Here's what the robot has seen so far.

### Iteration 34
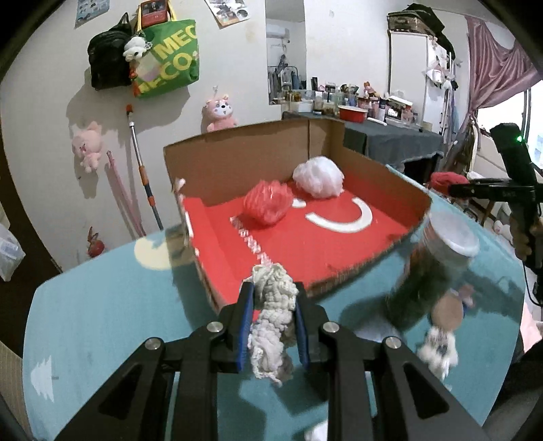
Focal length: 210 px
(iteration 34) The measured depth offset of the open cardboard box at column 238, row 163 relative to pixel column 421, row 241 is 20.8 cm.
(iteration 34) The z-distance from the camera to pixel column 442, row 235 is 12.0 cm.

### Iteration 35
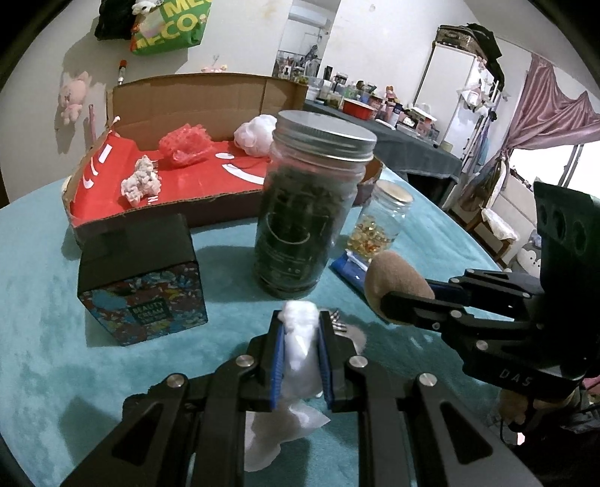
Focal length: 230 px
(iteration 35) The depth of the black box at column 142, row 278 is 8.7 cm.
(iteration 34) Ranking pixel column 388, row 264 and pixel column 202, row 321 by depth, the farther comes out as pixel column 388, row 264.
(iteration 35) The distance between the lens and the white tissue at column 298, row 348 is 10.0 cm.
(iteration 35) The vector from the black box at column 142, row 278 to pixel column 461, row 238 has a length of 43.9 cm.
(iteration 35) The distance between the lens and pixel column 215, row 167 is 29.4 cm.
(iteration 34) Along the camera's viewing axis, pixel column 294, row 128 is 36.7 cm out.
